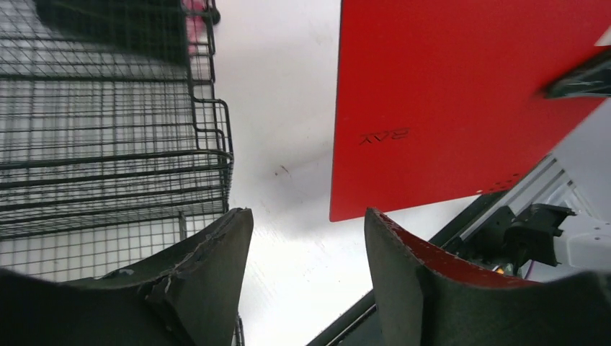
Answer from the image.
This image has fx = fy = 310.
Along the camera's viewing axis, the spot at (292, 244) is forty-six centimetres out.
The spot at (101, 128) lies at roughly forty-two centimetres from the camera.
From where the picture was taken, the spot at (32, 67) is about forty-one centimetres away.
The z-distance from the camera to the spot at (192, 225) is forty-three centimetres.
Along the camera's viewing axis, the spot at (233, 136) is forty-eight centimetres out.
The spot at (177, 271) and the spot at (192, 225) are thirty-eight centimetres apart.
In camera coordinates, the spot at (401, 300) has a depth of nine centimetres.
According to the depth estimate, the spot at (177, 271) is seven centimetres from the camera.
